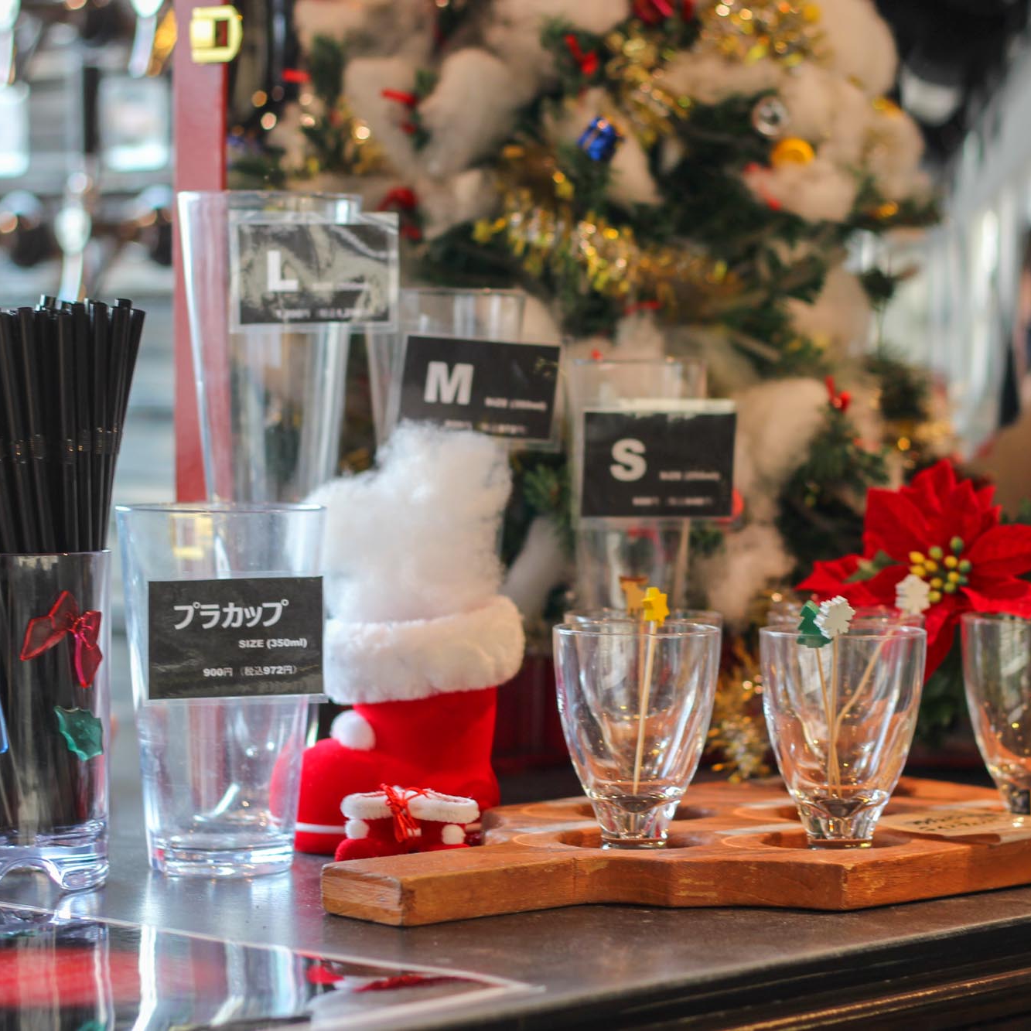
What's the z-distance of the white fur cuff on stocking seen at 424,655 from the camera?
[A] 66.0 cm
[B] 102.3 cm
[B] 102.3 cm
So how far away from us is the plush santa boot seen at 413,627 in this picture?
[A] 65.4 cm
[B] 159.7 cm
[C] 102.2 cm
[C] 102.2 cm
the drinking glass with decals seen at 841,717 further than 40 cm from cam
[A] No
[B] Yes
[B] Yes
How far would I have to move to get from the tall clear glass seen at 216,737 to the red christmas stocking seen at 408,715 in a straight line?
[A] 8.7 cm
[B] 2.8 cm
[C] 15.3 cm
[D] 4.9 cm
[A] 8.7 cm
How much larger is the depth of the spot at 781,66 than that of the red christmas stocking seen at 408,715?
[A] 22.3 cm
[B] 15.8 cm
[B] 15.8 cm
how far is the white fur cuff on stocking seen at 424,655 from the drinking glass with decals seen at 841,717 in real life
[A] 24.7 cm
[B] 35.6 cm
[C] 17.2 cm
[D] 51.3 cm
[C] 17.2 cm
How far back from the lens is the tall clear glass seen at 216,737?
[A] 25.5 cm
[B] 50.1 cm
[C] 98.3 cm
[C] 98.3 cm
